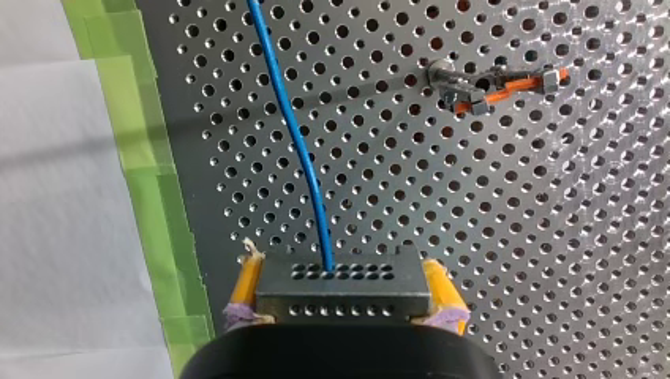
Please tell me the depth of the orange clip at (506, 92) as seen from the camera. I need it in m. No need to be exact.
0.17 m
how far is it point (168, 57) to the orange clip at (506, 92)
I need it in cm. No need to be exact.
25 cm
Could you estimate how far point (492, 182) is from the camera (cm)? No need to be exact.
35 cm
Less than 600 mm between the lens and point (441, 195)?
yes
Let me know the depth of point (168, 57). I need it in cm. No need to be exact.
33 cm
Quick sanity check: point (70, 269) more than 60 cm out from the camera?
no
